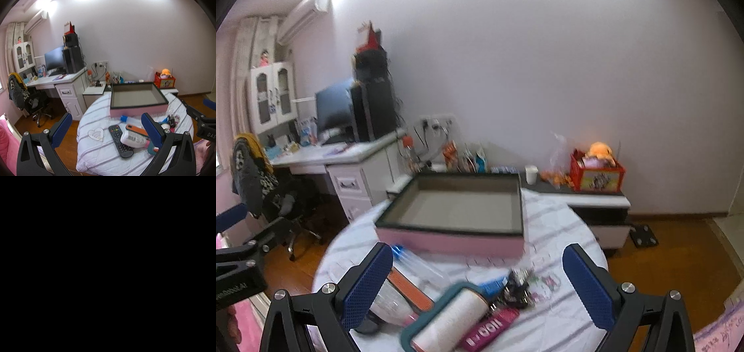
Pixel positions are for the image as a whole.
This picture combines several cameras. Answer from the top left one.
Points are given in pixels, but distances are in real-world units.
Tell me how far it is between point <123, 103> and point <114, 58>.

95.8 centimetres

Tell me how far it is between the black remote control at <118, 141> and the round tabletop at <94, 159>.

10.4 centimetres

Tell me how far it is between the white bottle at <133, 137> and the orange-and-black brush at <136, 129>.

4.1 centimetres

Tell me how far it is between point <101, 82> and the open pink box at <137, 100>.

98.2 centimetres

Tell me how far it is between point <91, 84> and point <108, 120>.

101.4 centimetres

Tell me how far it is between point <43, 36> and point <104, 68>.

158.2 centimetres

